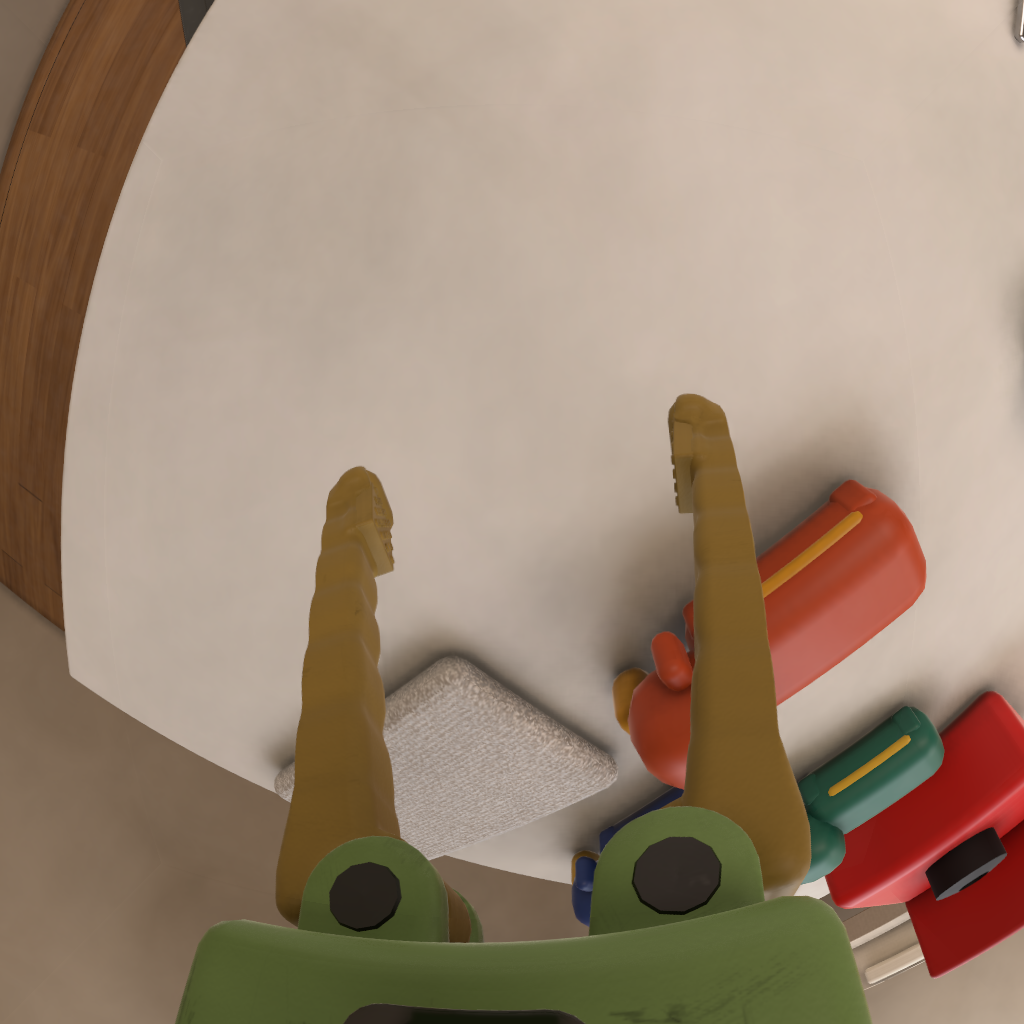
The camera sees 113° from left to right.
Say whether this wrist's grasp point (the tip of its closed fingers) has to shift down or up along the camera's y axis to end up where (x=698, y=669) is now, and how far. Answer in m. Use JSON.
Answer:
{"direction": "down", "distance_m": 0.040}

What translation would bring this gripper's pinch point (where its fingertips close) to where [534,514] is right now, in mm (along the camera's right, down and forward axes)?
(8, 18, 104)

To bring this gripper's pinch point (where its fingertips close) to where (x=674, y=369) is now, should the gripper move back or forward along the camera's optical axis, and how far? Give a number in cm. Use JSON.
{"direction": "forward", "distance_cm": 6.5}

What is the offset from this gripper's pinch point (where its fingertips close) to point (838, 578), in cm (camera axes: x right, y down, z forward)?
(16.1, 5.0, 5.3)

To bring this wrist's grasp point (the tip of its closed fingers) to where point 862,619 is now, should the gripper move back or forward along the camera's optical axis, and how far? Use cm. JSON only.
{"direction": "forward", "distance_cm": 5.7}

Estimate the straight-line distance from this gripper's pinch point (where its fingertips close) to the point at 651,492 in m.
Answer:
0.12

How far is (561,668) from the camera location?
0.33 metres

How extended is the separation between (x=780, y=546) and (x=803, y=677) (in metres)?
0.07

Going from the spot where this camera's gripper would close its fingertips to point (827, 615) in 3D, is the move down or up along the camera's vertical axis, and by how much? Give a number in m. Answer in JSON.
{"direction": "down", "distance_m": 0.070}

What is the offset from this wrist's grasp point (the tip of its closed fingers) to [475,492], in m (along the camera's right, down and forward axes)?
(-0.023, 0.007, 0.099)

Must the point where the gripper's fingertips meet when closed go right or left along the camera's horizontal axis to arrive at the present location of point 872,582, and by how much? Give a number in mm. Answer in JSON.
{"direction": "right", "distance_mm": 181}

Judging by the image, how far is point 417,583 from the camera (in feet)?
0.98

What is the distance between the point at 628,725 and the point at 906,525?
0.649 ft

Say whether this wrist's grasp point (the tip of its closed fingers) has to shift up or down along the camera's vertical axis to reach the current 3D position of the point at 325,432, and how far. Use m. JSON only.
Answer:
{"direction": "up", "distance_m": 0.025}

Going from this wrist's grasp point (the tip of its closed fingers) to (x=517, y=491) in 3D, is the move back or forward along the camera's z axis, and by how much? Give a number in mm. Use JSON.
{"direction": "forward", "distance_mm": 98}

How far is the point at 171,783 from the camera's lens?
1257 millimetres

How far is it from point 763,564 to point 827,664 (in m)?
0.07

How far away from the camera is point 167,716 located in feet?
1.27

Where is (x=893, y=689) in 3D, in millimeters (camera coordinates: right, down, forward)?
(336, 156, 353)

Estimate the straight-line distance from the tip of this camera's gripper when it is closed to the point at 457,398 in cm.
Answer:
9.0
